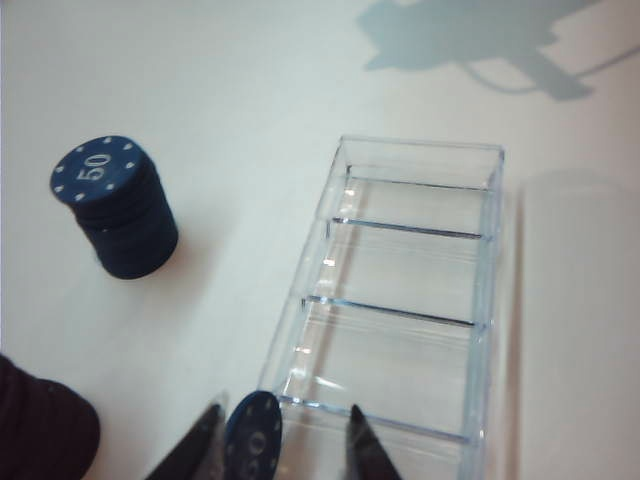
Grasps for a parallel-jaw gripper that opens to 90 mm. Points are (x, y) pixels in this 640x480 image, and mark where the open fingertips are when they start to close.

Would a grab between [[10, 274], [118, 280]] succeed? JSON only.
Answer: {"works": false, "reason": "slips"}

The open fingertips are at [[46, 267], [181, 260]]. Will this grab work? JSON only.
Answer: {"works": false, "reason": "slips"}

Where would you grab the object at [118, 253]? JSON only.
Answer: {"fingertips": [[68, 255], [190, 178]]}

